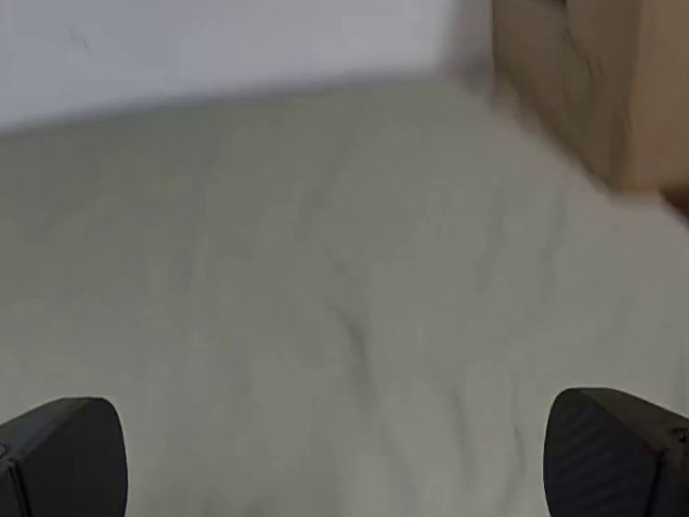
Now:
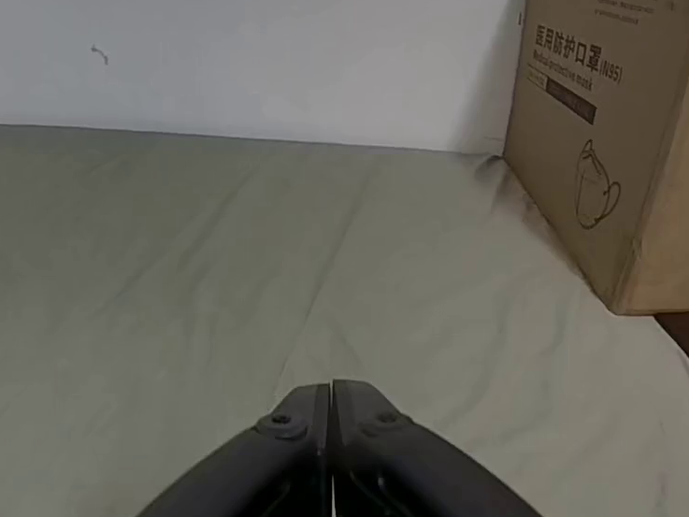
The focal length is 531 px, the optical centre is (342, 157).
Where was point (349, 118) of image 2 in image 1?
[332, 51]
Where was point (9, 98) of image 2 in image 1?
[4, 103]
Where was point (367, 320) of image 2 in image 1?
[361, 241]
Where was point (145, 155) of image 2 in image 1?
[139, 127]
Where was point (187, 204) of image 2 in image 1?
[181, 164]
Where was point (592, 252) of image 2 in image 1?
[587, 140]
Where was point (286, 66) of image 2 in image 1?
[260, 13]
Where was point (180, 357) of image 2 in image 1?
[182, 308]
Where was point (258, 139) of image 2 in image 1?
[247, 90]
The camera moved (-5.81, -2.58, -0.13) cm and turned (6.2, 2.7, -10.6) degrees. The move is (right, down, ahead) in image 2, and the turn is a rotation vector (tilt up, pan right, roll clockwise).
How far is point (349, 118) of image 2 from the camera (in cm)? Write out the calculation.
Same point in image 1: (332, 51)
Lens distortion: small
Without the rotation = (332, 51) rotated by (-6.2, -2.7, 10.6) degrees = (322, 107)
Disparity in x = 322 - 349 = -27 px
Pixels from centre = 322 - 342 = -20 px
Depth = (focal length * move right - pixels from centre * move ahead) / disparity = (531 * (-5.81) - (-20) * (-0.13)) / (-27) = (-3085.11 - 2.6) / (-27) = -3087.71 / (-27) = 114.4 cm
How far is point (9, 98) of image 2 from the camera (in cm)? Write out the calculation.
Same point in image 1: (4, 103)
Lens distortion: too large to triangulate
Estimated depth ≈ 112.5 cm
